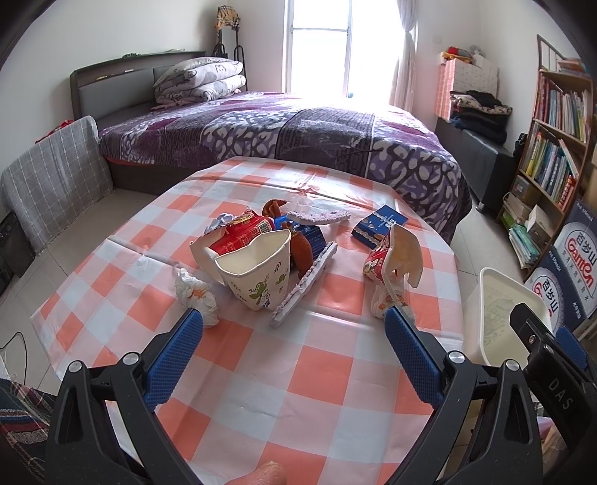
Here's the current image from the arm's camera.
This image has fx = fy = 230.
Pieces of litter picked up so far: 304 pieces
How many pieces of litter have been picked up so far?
So far, 304 pieces of litter have been picked up.
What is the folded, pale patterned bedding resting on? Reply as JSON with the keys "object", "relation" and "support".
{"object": "folded bedding", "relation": "on", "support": "bed"}
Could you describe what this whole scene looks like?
This is a bedroom with a table in front covered by an orange-and-white checkered cloth, with a pile of packaging and other litter on it. Behind it is a bed with a purple patterned cover, next to a bright window. A shelf full of books stands on the right, and two dark gripper jaws with blue pads reach in from the bottom.
depth from camera for the blue box at column 377, row 226
The blue box at column 377, row 226 sits about 35.7 cm away.
